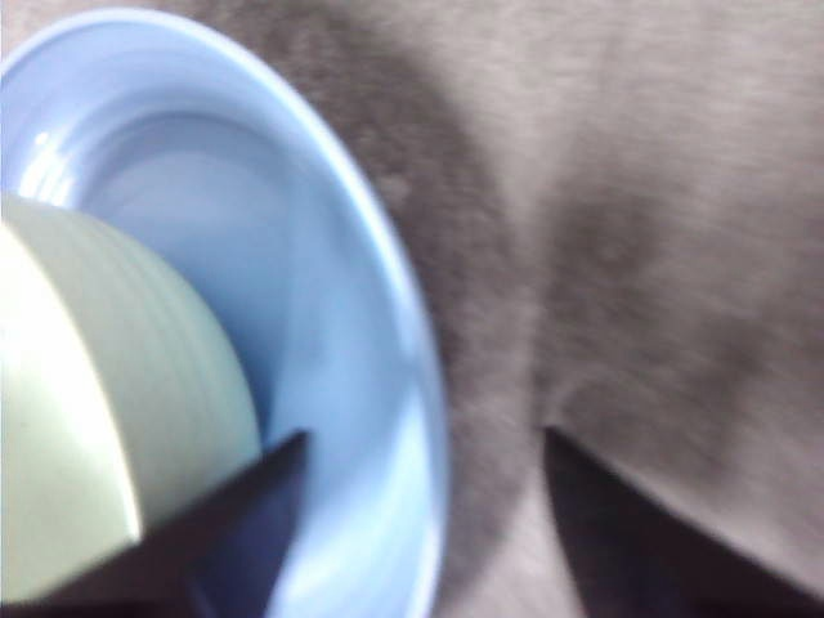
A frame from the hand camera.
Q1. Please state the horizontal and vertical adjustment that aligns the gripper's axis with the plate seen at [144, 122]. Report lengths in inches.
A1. left: 3.1 inches / up: 2.4 inches

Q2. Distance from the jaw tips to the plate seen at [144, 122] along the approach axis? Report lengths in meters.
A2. roughly 0.066 meters

